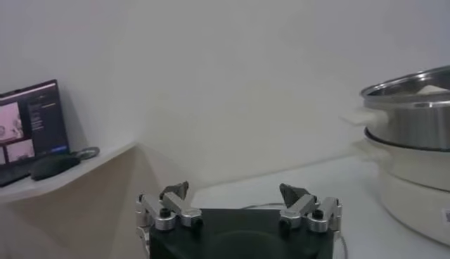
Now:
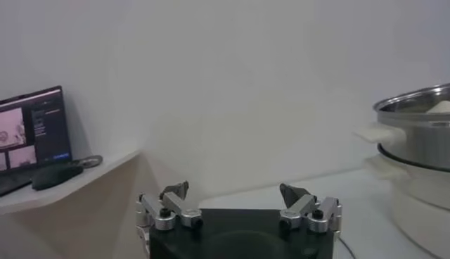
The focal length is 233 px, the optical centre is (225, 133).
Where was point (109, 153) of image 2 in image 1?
[105, 144]
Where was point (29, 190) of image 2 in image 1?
[28, 180]
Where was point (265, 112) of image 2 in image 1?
[258, 101]
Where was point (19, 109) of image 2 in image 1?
[15, 103]
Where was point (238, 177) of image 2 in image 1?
[233, 166]
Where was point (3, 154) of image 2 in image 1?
[1, 148]
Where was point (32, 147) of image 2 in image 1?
[30, 141]
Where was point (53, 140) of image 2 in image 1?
[50, 133]
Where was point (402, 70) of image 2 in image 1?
[392, 58]
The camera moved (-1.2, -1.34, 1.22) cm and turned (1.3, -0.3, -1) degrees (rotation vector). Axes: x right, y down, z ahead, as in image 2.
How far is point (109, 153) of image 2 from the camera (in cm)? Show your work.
Match in image 1: (105, 144)
Lens distortion: small
Without the rotation = (105, 144) rotated by (-1.3, 0.3, 1) degrees = (106, 147)
Disparity in y = 147 - 153 = -6 px, too small to triangulate
Depth ≈ 75.4 cm
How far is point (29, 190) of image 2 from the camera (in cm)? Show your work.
Match in image 1: (28, 180)
Lens distortion: small
Without the rotation = (28, 180) rotated by (-1.3, 0.3, 1) degrees = (28, 182)
Disparity in y = 182 - 190 = -8 px, too small to triangulate
Depth ≈ 50.0 cm
